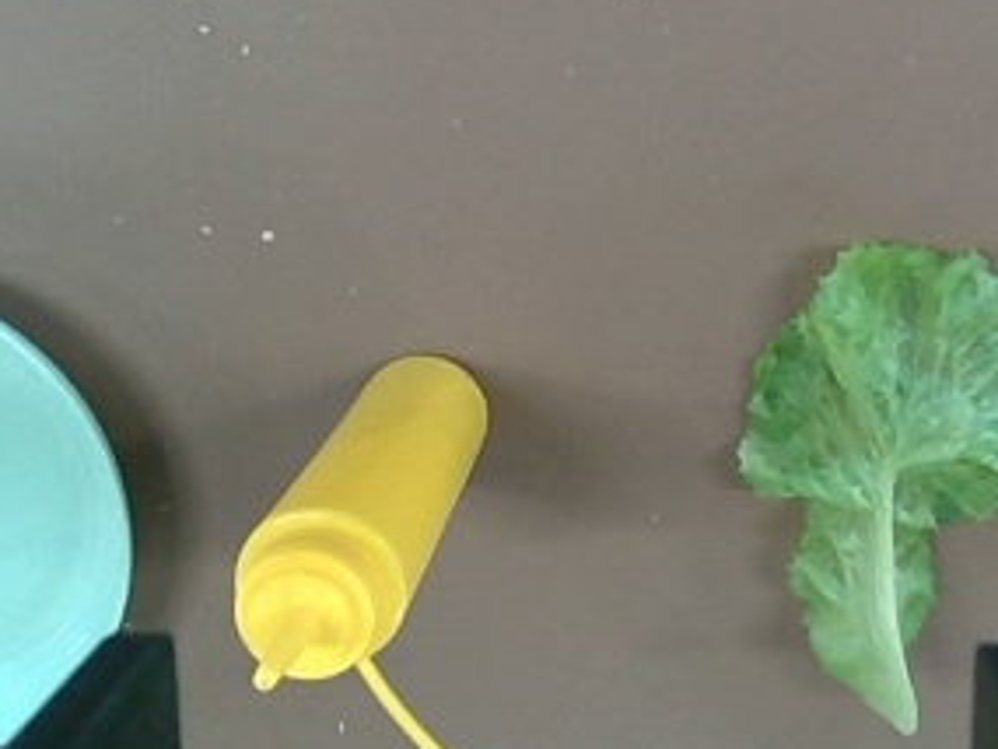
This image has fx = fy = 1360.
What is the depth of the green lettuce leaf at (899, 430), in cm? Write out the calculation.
Real span ≈ 13.9 cm
Edges: (803, 605), (989, 268)
Span in the image = √((989 − 803)² + (605 − 268)²) = 385 px
Distance = focal length × real span / span in the image = 1360 × 13.9 / 385 = 49.1 cm
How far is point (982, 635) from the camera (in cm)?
51.3
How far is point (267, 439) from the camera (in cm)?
50.8
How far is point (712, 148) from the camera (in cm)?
47.6
